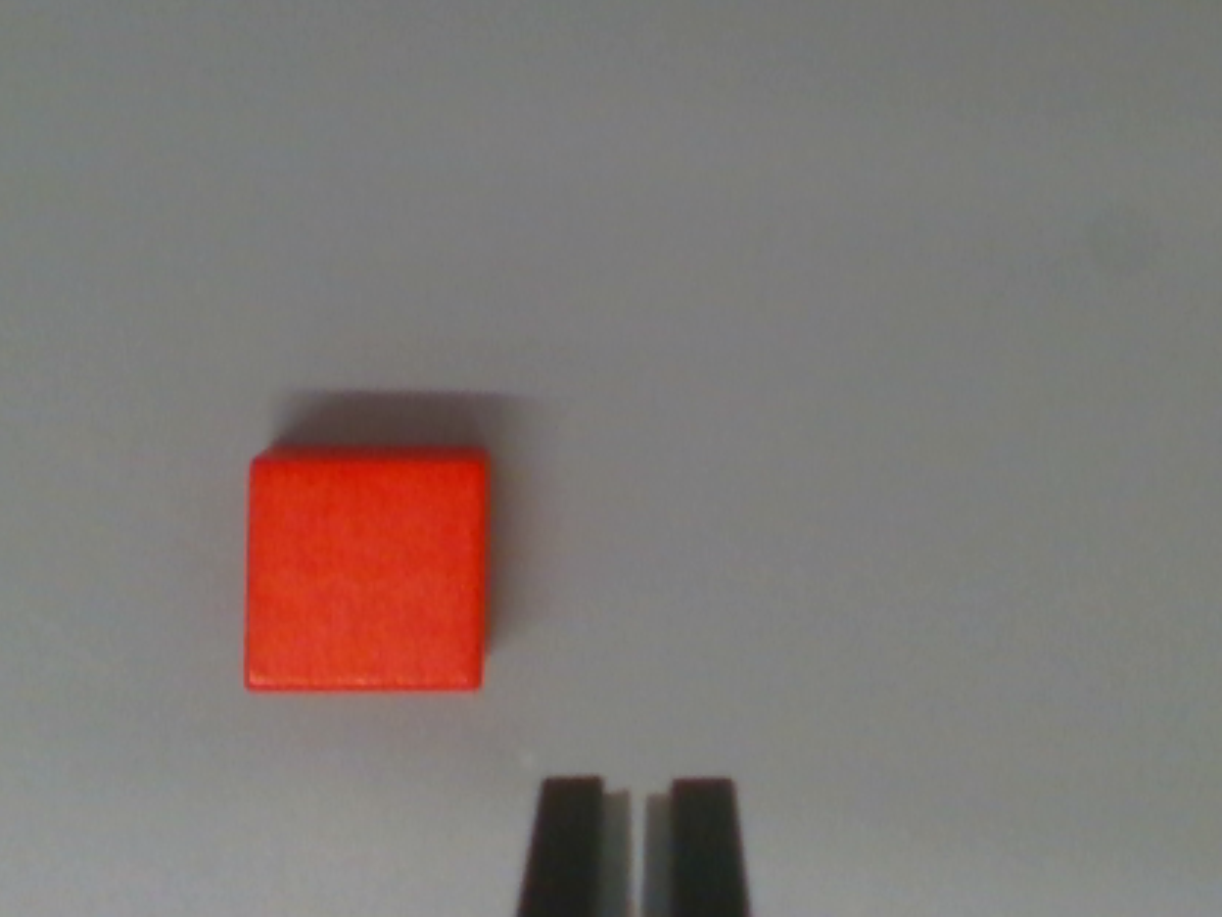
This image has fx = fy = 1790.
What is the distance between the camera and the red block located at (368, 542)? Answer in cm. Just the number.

34.1

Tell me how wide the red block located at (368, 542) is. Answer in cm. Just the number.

4.5

